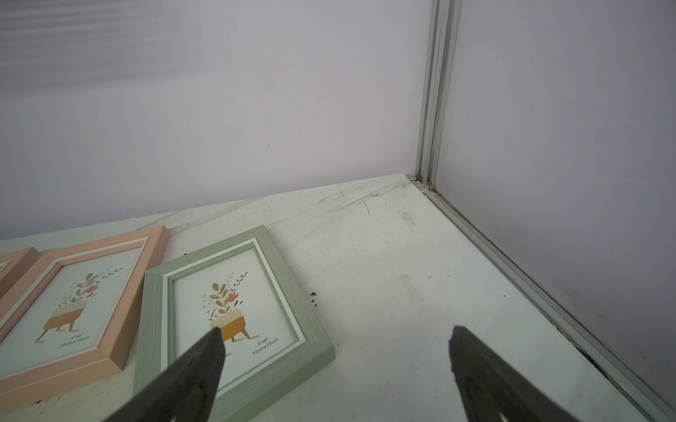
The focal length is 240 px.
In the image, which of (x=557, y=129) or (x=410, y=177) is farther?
(x=410, y=177)

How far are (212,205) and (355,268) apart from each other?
0.984 feet

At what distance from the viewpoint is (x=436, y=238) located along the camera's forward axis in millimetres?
325

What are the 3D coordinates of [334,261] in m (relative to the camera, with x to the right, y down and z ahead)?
(0.000, 0.064, 0.302)

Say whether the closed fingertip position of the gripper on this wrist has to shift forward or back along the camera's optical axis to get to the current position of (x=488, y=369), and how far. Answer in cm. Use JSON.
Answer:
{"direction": "back", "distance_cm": 2.3}

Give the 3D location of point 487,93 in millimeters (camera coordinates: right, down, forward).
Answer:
(223, -155, 343)

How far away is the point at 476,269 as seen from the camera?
0.280 meters

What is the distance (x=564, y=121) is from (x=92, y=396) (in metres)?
0.506

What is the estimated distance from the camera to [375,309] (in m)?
0.244

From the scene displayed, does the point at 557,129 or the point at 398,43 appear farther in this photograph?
the point at 398,43

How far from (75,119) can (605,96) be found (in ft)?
2.196

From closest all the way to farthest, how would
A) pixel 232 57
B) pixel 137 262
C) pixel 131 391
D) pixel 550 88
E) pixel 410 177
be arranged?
pixel 131 391
pixel 550 88
pixel 137 262
pixel 232 57
pixel 410 177

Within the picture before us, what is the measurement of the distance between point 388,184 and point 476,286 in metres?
0.240

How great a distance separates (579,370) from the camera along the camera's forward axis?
192 mm

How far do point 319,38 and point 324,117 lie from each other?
0.114 m

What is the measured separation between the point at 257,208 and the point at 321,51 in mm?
268

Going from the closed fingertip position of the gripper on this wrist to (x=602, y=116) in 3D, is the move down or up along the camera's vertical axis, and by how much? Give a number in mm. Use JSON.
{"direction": "up", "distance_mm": 131}

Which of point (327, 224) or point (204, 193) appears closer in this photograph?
point (327, 224)

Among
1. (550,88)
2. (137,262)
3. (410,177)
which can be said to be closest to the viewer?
(550,88)

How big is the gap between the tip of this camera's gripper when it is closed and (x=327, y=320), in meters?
0.151

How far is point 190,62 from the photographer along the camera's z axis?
0.361 meters

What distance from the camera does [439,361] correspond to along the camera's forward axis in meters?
0.203

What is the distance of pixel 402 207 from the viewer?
391 millimetres

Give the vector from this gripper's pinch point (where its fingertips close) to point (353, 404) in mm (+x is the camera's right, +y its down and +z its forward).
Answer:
(14, 89, 85)

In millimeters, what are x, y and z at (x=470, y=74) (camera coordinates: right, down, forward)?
(211, -192, 366)

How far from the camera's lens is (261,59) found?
0.376 meters

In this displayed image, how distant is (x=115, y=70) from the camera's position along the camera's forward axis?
1.142ft
